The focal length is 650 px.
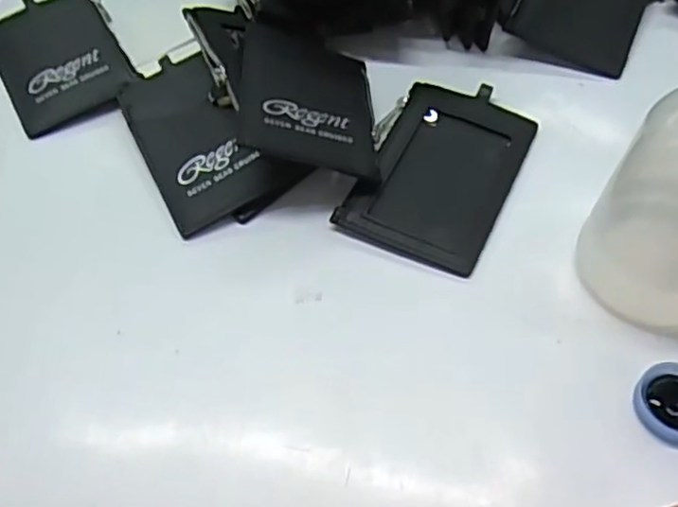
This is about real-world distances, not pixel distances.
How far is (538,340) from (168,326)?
0.169m

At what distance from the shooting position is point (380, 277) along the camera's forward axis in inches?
12.15

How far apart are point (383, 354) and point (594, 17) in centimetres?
25.7

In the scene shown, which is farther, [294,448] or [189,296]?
[189,296]

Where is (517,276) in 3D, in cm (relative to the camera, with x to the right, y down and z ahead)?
(8.4, 1.1, 30.8)

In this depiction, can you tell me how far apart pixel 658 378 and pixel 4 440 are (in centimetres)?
27.6

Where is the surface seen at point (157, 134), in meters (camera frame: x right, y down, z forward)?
(-0.099, -0.065, 0.356)

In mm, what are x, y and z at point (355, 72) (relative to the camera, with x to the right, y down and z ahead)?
(10, -108, 387)

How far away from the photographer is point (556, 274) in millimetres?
308

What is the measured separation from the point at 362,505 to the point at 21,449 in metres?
0.145

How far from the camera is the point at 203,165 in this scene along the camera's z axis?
0.344 m

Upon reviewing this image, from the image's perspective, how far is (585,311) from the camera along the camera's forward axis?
0.969 ft

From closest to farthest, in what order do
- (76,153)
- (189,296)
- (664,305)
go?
(664,305) < (189,296) < (76,153)

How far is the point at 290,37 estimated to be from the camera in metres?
0.384

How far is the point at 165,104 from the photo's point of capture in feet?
1.199

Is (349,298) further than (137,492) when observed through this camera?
Yes

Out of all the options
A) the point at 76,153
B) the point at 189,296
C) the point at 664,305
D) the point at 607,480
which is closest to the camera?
the point at 607,480

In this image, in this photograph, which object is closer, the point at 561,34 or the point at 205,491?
the point at 205,491

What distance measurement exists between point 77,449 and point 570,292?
22.8 centimetres

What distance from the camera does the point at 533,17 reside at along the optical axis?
0.389 m

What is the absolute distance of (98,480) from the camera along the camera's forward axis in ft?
0.872

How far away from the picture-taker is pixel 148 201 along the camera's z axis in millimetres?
345

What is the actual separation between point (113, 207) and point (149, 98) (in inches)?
2.73
